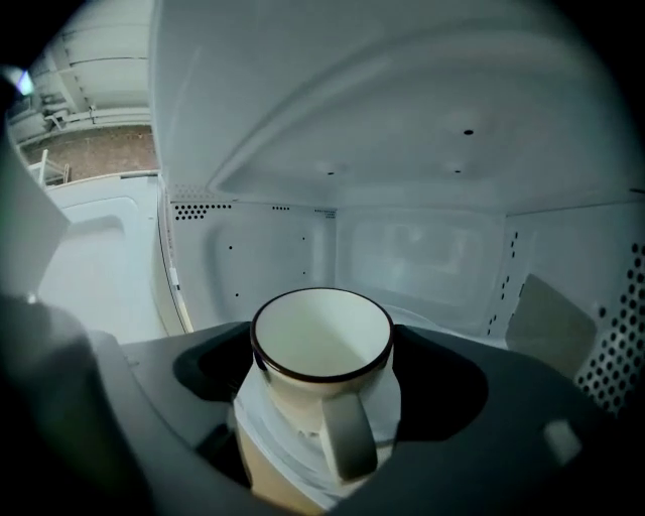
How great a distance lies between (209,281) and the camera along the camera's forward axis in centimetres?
13.6

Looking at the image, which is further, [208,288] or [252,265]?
[252,265]

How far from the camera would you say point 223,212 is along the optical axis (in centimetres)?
14.1

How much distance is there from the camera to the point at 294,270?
25.2 centimetres

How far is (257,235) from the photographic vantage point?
0.19 meters

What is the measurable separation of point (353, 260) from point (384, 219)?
0.10 metres

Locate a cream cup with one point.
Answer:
(320,353)

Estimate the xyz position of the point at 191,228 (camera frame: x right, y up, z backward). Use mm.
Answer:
(-122, 26, -115)

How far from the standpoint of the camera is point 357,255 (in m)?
0.29

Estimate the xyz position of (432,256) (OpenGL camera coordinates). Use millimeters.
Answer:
(170, -1, -207)

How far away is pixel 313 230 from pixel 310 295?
0.18 m

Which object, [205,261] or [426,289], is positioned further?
[426,289]

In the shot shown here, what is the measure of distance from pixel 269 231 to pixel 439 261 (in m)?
0.26

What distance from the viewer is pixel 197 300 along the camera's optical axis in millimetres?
126

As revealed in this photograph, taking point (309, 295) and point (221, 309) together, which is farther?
point (221, 309)

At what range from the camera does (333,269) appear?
30.3 centimetres

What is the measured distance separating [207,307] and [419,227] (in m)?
0.30

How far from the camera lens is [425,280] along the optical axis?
0.22m
